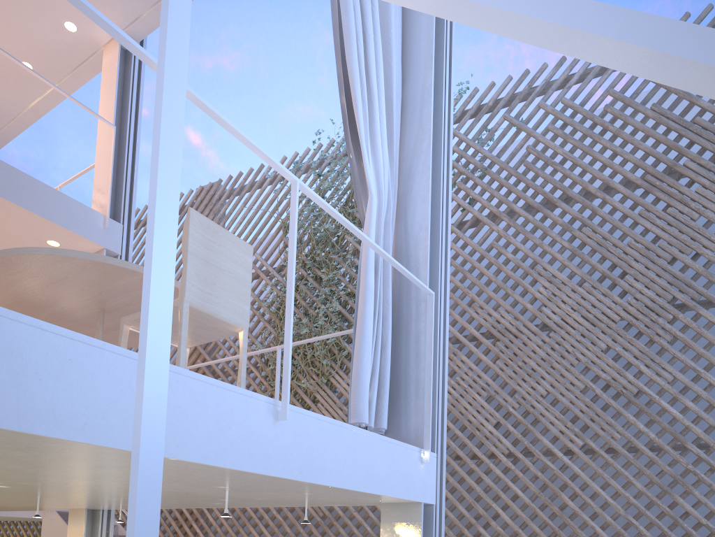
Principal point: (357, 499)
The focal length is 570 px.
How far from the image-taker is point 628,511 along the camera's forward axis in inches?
165

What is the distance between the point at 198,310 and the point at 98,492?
2.71ft

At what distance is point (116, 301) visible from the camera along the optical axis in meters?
1.53

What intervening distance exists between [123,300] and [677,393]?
9.13 feet

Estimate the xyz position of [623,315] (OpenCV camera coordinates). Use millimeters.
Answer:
(1491, -1029, 3216)

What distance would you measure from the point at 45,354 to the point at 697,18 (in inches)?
165

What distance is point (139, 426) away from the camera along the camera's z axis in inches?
13.1

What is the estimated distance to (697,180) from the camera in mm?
3103

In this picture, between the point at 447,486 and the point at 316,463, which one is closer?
the point at 316,463

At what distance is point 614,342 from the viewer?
323cm

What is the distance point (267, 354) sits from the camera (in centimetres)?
427

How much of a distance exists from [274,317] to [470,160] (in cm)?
171

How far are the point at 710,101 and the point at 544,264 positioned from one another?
1.16 meters

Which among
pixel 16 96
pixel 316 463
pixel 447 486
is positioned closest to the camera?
pixel 316 463

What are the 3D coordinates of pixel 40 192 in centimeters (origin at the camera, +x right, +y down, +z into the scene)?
(-147, -142, 266)

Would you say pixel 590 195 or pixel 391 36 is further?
pixel 590 195

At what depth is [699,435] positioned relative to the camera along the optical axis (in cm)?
299

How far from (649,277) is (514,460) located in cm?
123

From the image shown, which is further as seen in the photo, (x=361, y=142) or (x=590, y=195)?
(x=590, y=195)

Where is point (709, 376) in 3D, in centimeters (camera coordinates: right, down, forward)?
(183, -64, 299)

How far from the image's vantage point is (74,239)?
285 cm

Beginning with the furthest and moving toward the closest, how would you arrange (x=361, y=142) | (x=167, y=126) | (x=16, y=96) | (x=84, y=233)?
(x=16, y=96), (x=84, y=233), (x=361, y=142), (x=167, y=126)

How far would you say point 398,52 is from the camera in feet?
6.27
